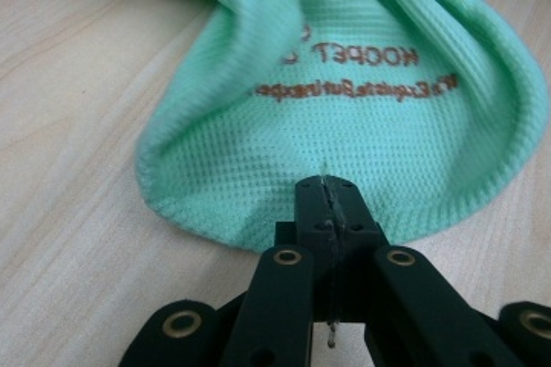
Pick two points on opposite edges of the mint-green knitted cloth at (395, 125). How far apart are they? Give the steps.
Actual size ≈ 12.0 cm
Endpoints: (147, 125), (544, 125)
Apparent size = 544 − 147 = 397 px
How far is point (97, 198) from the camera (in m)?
0.11
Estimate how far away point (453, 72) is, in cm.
11.8
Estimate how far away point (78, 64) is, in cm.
12.2
